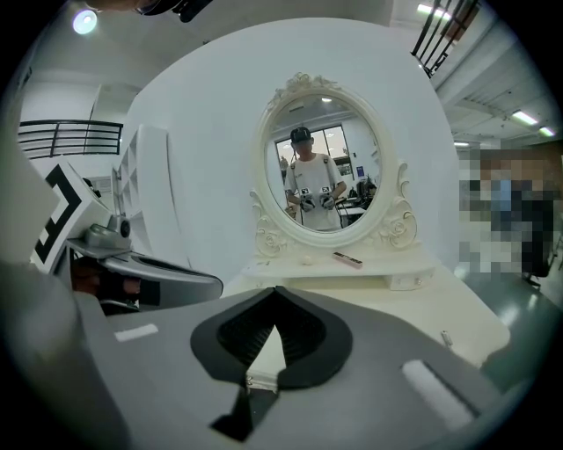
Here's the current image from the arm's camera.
The surface at (236, 224) is how far from the camera (centimeters)? Reply in plain English. Answer: Its depth is about 68.4 centimetres.
Which one is closer up, the surface at (207, 227) or the surface at (234, 292)? Reply in plain English. Answer: The surface at (234, 292) is closer to the camera.
Verify: the surface at (285, 131) has smaller depth from the camera than the surface at (208, 305). Answer: No
How distant is the surface at (236, 133) from the surface at (208, 305) (centimeters)? Reply in plain English. Answer: Around 72.6 centimetres, point to point.
How far away from the viewer does the surface at (236, 133) sit (centimeters)? Reply in plain English. Answer: Approximately 57.3 centimetres.
